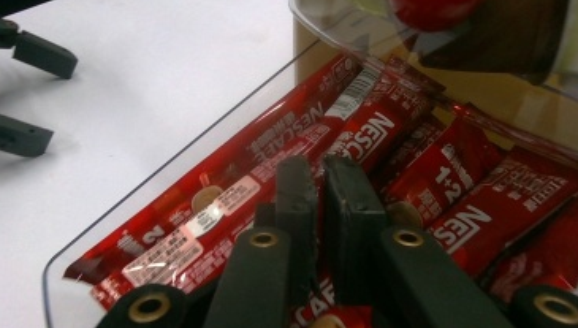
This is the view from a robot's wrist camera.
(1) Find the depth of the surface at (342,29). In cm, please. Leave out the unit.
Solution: 10.9
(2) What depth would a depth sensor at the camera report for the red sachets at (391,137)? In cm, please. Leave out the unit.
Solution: 12.9
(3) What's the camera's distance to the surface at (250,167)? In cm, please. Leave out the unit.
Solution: 13.6
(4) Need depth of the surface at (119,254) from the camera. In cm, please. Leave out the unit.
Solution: 11.7
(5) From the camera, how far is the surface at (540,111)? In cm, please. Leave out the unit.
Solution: 8.2
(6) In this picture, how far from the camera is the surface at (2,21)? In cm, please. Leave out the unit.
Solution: 24.5
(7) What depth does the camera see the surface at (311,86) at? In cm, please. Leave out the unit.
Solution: 14.6
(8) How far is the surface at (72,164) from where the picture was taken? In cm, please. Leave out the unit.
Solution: 22.0
